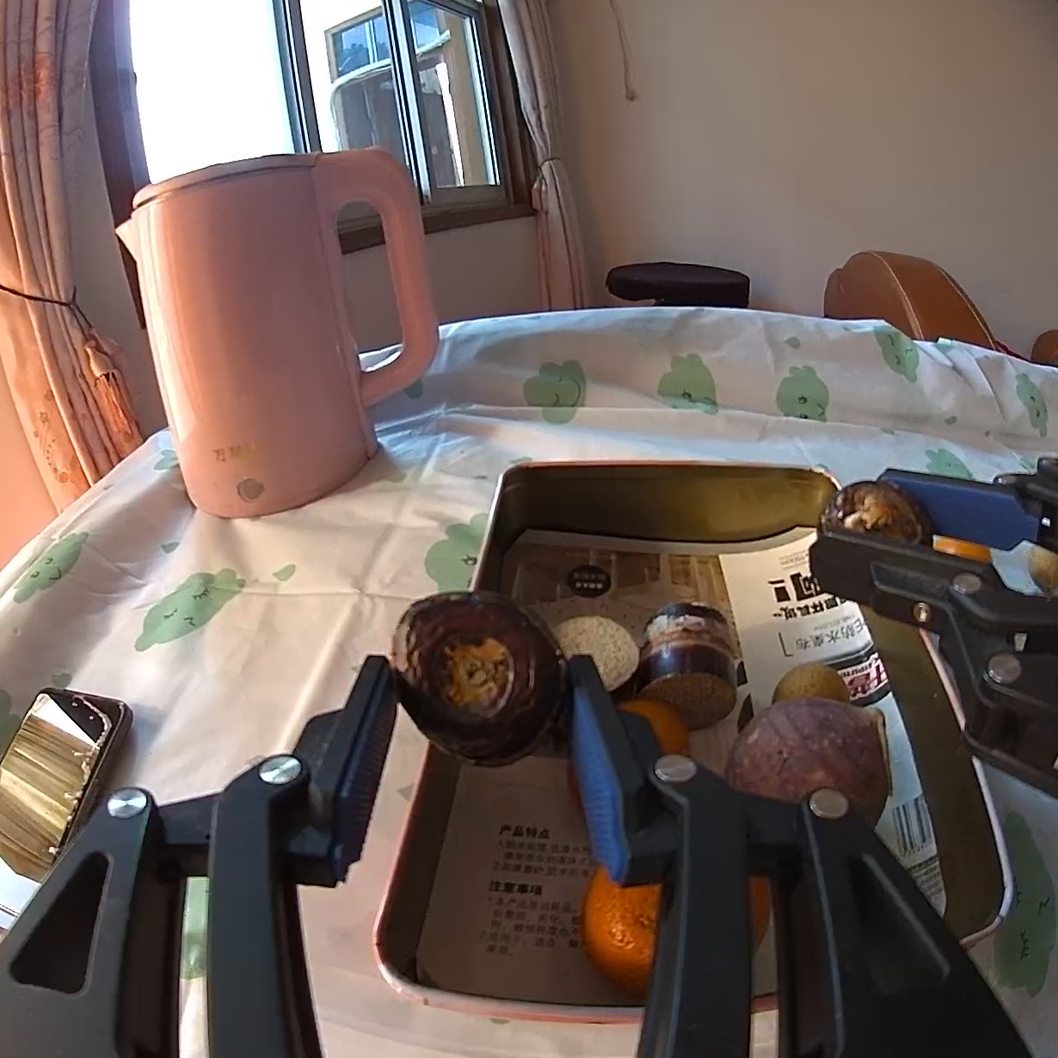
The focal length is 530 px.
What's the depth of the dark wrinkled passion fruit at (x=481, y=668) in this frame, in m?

0.107

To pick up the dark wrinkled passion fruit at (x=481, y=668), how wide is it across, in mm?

36

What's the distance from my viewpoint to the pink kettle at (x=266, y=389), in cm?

27.7

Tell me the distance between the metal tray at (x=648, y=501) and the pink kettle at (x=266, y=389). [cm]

21.5

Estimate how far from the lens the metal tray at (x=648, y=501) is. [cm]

22.6

